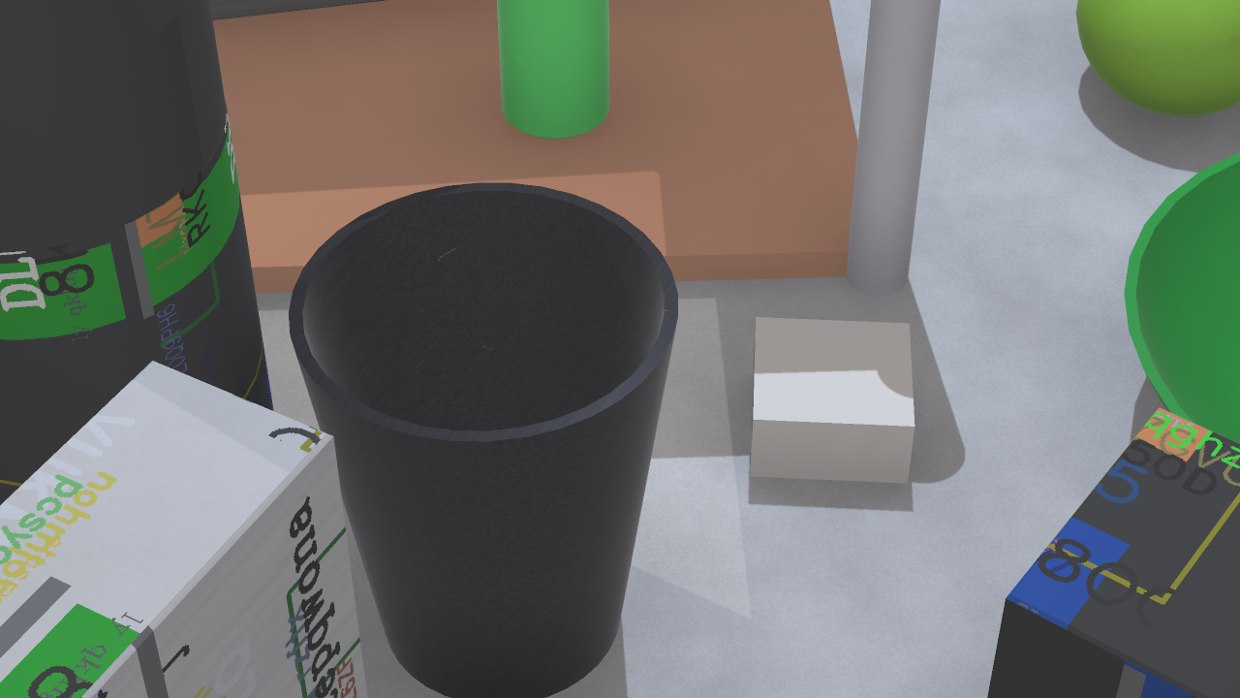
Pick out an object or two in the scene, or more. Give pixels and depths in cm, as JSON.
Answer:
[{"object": "block", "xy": [831, 400], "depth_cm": 55.0}]

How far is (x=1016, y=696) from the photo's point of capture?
44.5cm

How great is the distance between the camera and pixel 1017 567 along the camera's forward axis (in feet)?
1.758

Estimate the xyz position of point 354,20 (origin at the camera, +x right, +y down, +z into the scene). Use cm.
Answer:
(-8.6, -10.7, 69.7)

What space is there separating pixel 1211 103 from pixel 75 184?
38.3 cm

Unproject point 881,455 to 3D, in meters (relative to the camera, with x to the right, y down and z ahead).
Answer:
(0.067, 0.027, 0.551)

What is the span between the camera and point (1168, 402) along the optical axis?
524 millimetres

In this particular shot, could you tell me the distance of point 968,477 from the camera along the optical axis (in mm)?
559

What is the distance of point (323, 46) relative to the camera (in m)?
0.686

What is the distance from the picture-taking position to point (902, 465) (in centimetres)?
55.3

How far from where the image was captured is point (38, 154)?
38.1cm

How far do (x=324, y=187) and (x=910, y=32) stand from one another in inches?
7.27

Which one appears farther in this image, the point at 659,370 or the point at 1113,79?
the point at 1113,79

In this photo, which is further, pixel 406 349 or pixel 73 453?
pixel 406 349

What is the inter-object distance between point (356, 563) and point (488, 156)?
156 millimetres

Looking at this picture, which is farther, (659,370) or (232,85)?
(232,85)

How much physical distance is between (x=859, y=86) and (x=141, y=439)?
393mm

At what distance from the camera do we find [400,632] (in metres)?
0.497
